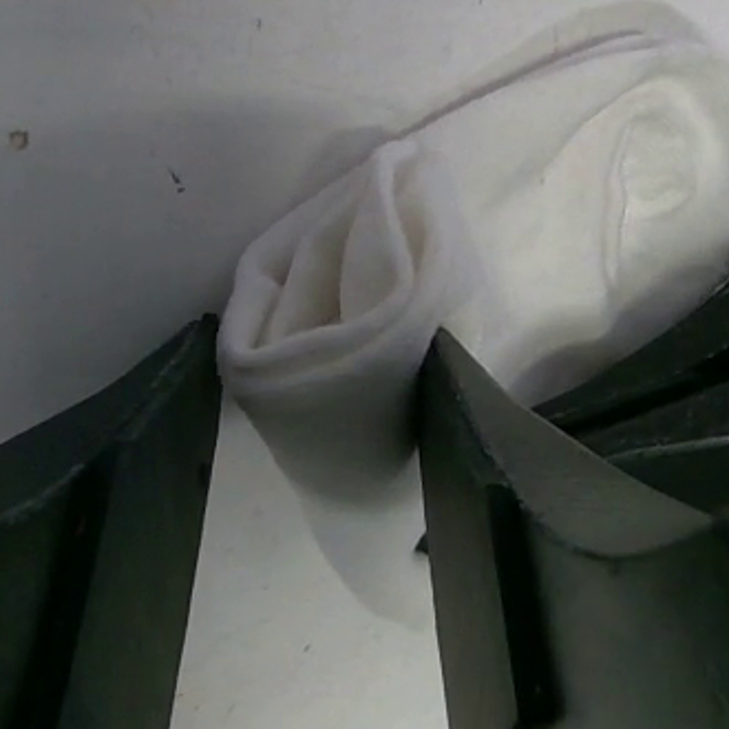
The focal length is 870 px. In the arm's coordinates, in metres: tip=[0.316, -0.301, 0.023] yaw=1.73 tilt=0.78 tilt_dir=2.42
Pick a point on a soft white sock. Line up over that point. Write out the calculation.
Soft white sock: pixel (553, 217)
Spot straight below the gripper: (315, 342)
Gap right in the image ≈ 0.064 m
Gap up in the image ≈ 0.006 m
Image right, in the arm's axes = (cos(yaw), sin(yaw)) = (cos(1.73), sin(1.73)) = (-0.159, 0.987)
Image up, in the arm's axes = (-sin(yaw), cos(yaw)) = (-0.987, -0.159)
Move = gap right × image right + gap up × image up = 0.064 × (-0.159, 0.987) + 0.006 × (-0.987, -0.159) = (-0.016, 0.062) m
Goal = tip + move = (0.316, -0.301) + (-0.016, 0.062) = (0.300, -0.239) m
Length of the move = √((-0.016)² + 0.062²) = 0.064 m
Lined up before the move (within 0.02 m)? 0.064 ≥ 0.02, so no
